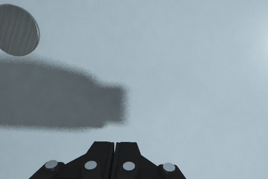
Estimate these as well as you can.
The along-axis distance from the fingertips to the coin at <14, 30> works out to 20 millimeters.
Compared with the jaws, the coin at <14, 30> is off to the left.
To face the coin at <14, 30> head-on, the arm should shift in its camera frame up.
